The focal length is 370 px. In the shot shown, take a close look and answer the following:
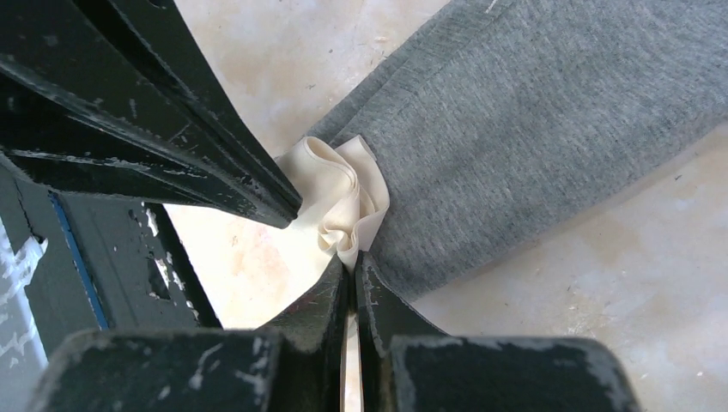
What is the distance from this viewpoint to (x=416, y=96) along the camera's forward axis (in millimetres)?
144

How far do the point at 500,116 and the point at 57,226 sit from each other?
10.31 inches

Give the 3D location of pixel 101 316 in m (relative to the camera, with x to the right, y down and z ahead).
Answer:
(-0.153, 0.063, 0.214)

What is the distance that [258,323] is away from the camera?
0.592 feet

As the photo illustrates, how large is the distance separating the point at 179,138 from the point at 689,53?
15.2 centimetres

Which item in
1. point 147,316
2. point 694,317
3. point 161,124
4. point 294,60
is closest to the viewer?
point 161,124

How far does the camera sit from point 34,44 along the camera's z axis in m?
0.064

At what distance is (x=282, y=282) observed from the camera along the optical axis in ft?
0.577

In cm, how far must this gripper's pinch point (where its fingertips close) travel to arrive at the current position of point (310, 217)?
2.5

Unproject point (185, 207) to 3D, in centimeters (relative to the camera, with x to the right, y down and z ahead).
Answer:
(-9.6, -0.1, 19.9)

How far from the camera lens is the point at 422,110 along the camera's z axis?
0.471 ft

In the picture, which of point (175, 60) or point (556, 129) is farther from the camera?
point (556, 129)

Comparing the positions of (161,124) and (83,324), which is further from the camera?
(83,324)

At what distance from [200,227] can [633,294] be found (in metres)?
0.192

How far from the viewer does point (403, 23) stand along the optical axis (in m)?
0.156

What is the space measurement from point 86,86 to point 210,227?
0.415ft

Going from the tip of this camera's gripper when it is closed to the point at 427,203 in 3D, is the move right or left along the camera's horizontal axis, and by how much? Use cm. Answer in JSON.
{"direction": "right", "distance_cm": 2.8}

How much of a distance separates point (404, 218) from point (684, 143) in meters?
0.094

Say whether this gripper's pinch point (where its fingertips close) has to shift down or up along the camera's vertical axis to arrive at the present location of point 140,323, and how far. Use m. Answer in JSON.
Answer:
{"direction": "down", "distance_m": 0.044}

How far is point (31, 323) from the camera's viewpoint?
0.235 meters

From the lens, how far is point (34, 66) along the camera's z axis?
0.065 metres

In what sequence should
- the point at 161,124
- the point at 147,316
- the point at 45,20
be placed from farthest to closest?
the point at 147,316 > the point at 161,124 > the point at 45,20

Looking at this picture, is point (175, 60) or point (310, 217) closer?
point (175, 60)

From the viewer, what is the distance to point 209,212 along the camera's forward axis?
19.3cm

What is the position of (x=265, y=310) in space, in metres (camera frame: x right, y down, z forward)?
(-0.048, 0.049, 0.179)

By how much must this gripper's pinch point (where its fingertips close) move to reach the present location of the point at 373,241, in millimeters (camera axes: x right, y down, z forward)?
(8, -7, 0)

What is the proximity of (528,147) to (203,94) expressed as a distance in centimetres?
10.4
